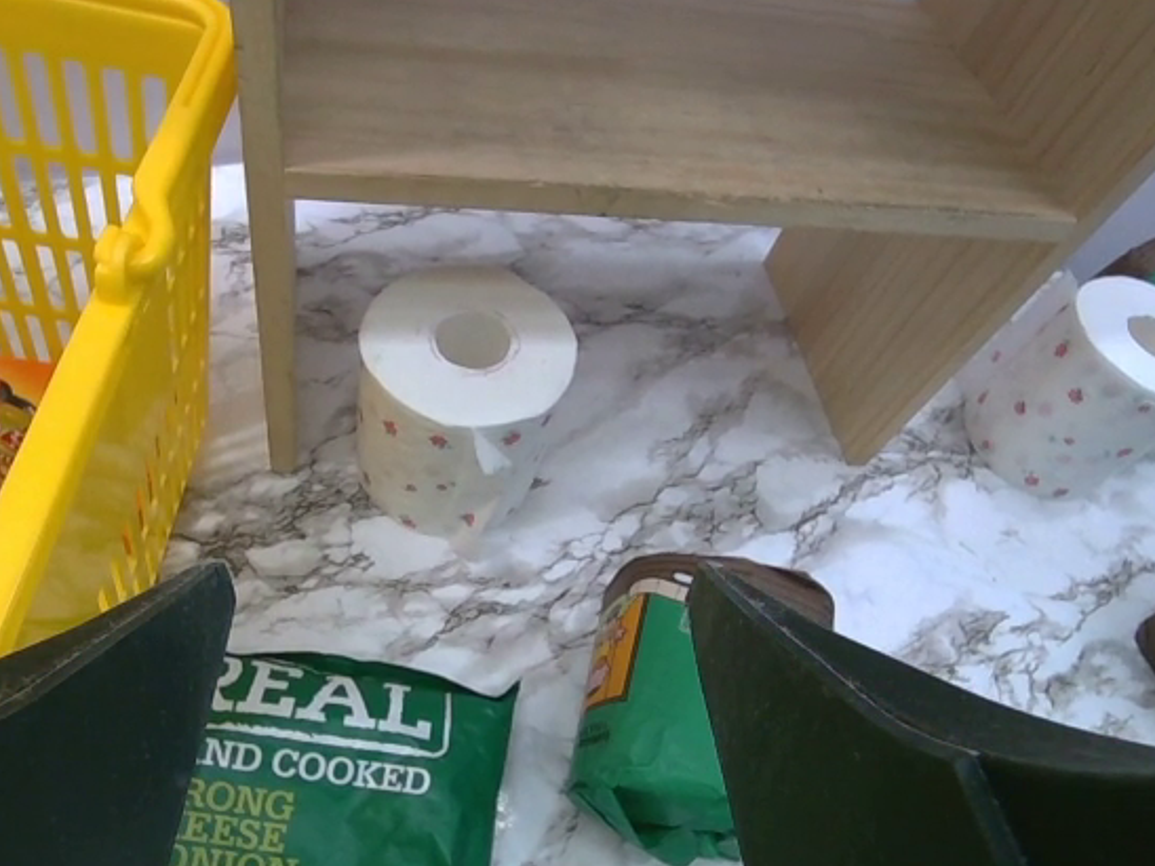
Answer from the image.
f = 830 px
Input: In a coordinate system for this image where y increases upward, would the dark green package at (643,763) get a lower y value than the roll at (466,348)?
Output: yes
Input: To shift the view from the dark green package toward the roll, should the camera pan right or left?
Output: left
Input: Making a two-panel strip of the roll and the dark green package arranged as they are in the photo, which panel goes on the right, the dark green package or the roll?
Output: the dark green package
